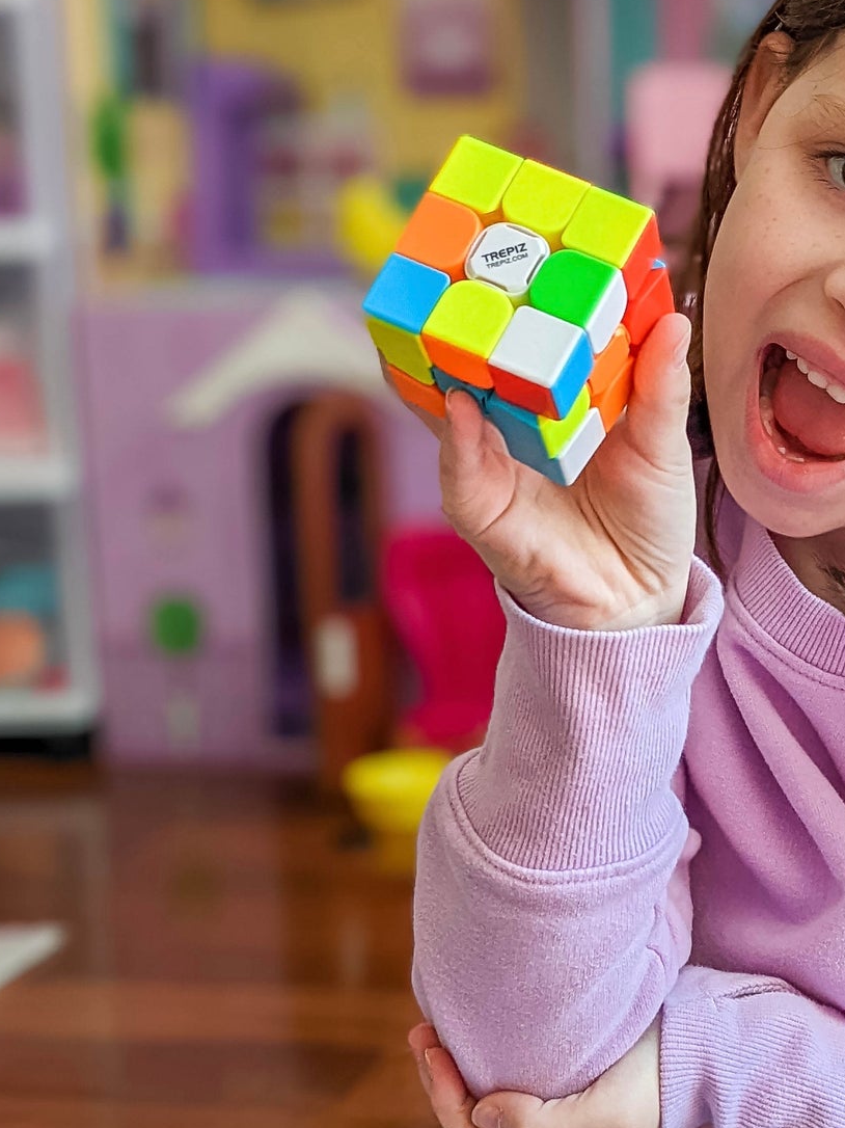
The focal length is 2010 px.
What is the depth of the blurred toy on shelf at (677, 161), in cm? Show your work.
Endpoints: (722, 66), (674, 257)
Real size ≈ 20.1 cm
Size in the image = √((722 − 674)² + (257 − 66)²) = 197 px
Distance from the camera = focal length × real size / size in the image = 2010 × 20.1 / 197 = 205.1 cm
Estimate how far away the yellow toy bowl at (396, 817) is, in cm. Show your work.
Endpoints: (398, 748), (398, 871)
Real size ≈ 11.5 cm
Size in the image = 871 − 748 = 123 px
Distance from the camera = focal length × real size / size in the image = 2010 × 11.5 / 123 = 187.9 cm
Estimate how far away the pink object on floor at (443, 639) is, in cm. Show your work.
Endpoints: (433, 526), (462, 751)
Real size ≈ 21.7 cm
Size in the image = √((462 − 433)² + (751 − 526)²) = 227 px
Distance from the camera = focal length × real size / size in the image = 2010 × 21.7 / 227 = 192.1 cm
